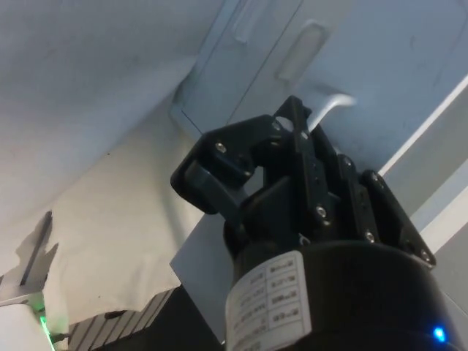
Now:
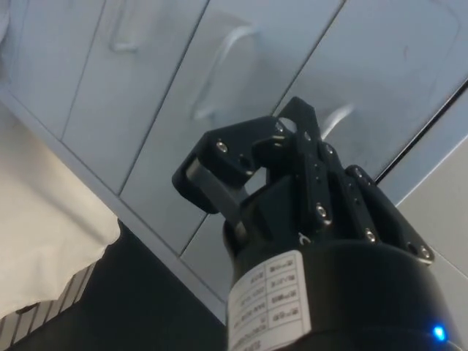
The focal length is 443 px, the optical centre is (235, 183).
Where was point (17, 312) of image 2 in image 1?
[105, 315]
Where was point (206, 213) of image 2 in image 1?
hidden
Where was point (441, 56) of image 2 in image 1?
out of view
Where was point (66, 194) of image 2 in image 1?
[179, 209]
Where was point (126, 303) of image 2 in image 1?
[189, 337]
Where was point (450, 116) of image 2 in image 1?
out of view
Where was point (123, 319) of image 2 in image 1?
out of view
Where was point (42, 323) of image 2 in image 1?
[116, 339]
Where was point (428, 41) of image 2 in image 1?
out of view
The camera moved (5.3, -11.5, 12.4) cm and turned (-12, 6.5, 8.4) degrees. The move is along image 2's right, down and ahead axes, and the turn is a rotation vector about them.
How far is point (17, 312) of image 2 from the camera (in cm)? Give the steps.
Same point in image 1: (105, 315)
Lens distortion: small
With the camera's turn undone = (105, 315) rotated by (12, -6.5, -8.4) degrees = (70, 243)
Parallax in y = 243 - 312 = -69 px
Pixels from centre = 243 - 183 = 60 px
Depth = (focal length * move down - pixels from centre * move ahead) / parallax = (443 * (-11.5) - 60 * 12.4) / (-69) = (-5094.5 - 744) / (-69) = -5838.5 / (-69) = 84.6 cm
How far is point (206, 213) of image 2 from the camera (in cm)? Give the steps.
Same point in image 1: hidden, so can't triangulate
Depth by eye ~ 34.2 cm
